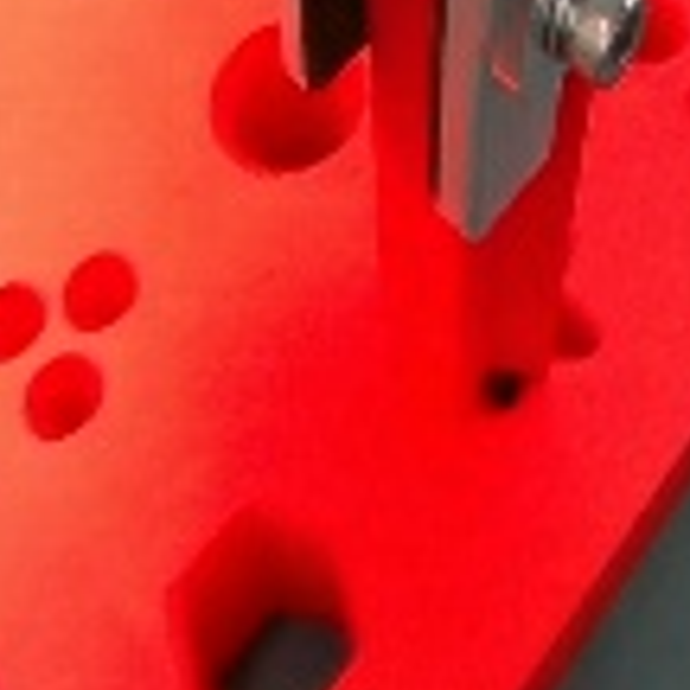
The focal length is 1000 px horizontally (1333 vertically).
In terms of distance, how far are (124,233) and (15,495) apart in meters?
0.049

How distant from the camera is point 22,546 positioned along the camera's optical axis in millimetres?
193

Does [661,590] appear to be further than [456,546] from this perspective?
Yes

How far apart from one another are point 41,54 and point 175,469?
0.306 ft

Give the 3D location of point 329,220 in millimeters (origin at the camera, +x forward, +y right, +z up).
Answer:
(219, -3, 21)

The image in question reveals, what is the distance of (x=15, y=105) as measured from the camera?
9.29 inches

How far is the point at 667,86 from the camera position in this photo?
0.749 feet

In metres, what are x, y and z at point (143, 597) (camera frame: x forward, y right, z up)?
(0.188, -0.038, -0.035)

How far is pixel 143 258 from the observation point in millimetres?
217

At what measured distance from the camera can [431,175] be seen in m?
0.152

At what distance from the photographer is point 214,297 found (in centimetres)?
21.3

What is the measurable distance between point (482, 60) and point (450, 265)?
0.049 metres

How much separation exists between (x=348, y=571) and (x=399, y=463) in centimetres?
1.9

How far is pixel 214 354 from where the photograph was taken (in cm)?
20.7

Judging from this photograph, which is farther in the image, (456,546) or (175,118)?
(175,118)

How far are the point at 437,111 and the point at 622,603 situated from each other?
124 millimetres

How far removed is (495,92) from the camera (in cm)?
12.5

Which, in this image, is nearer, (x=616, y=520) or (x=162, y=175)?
(x=616, y=520)

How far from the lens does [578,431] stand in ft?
0.645

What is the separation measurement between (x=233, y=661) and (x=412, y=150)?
10.6cm

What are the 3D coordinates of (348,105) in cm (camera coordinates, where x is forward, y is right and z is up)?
(25.2, 0.1, 4.6)
